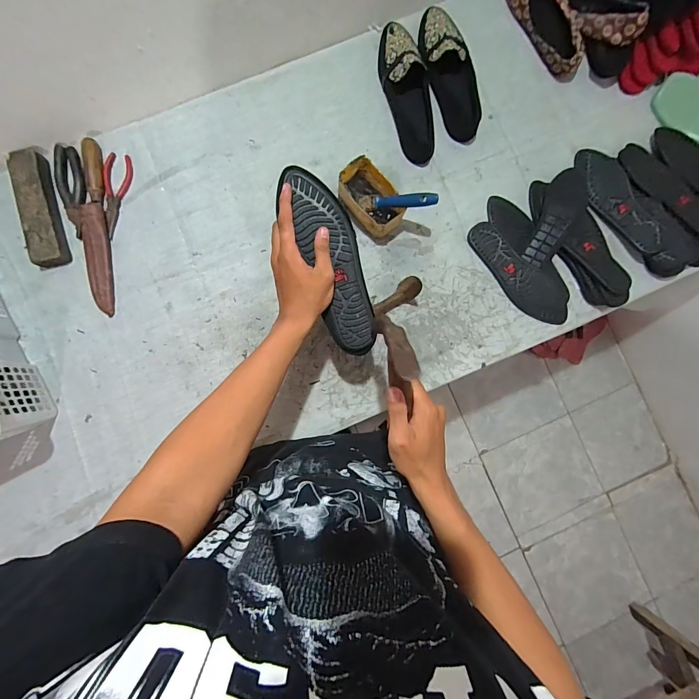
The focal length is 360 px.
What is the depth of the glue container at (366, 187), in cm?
64.6
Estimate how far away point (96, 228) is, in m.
0.628
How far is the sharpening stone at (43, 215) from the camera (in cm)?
62.0
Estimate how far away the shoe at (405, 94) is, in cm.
65.5
